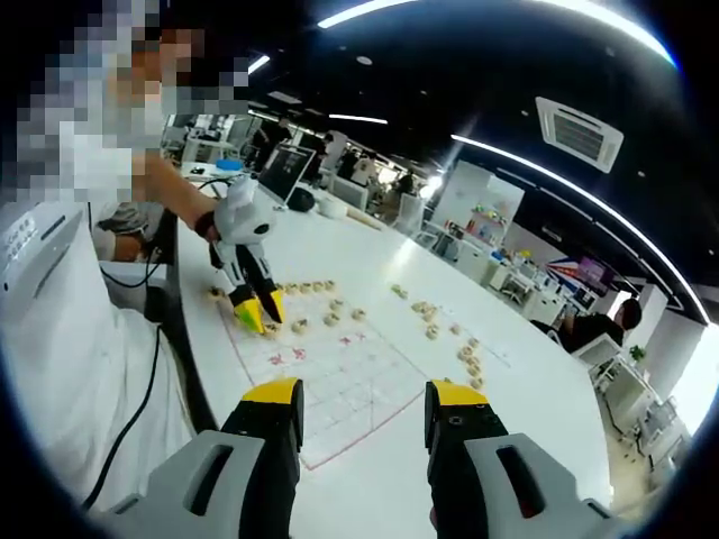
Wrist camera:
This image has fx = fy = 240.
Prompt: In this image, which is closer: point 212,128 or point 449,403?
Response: point 449,403

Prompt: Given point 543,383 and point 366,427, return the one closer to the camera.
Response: point 366,427

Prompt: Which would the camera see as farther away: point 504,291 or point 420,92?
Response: point 504,291

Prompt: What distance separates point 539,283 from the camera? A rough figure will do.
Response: 4.2 m

